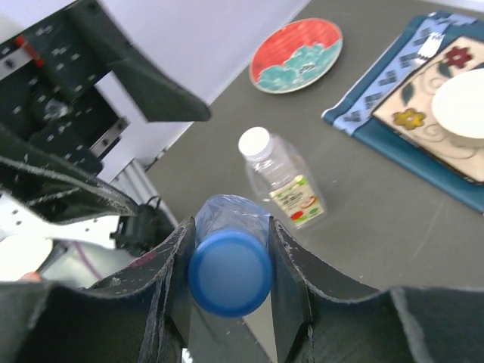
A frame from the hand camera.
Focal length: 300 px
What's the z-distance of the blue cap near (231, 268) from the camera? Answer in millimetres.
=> It's 108 mm away.
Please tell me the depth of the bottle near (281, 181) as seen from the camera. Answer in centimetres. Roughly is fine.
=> Approximately 39 cm.
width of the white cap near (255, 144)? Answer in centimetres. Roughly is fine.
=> About 4 cm, judging by the image.
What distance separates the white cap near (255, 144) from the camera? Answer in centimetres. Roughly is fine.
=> Depth: 35 cm.
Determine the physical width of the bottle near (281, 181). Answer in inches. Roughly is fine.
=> My estimate is 3 in.
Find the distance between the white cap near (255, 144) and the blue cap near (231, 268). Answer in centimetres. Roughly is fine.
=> About 26 cm.
